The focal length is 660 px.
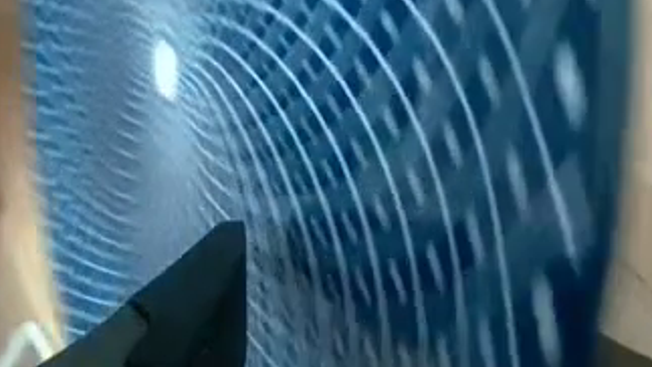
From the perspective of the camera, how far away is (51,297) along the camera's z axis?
9.13 inches

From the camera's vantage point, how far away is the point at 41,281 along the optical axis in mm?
239

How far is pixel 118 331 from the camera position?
6.8cm

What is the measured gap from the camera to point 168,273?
84mm

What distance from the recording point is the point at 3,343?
0.26 metres

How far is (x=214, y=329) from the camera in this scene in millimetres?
75

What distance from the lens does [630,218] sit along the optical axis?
0.372ft

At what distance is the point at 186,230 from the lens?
6.14 inches
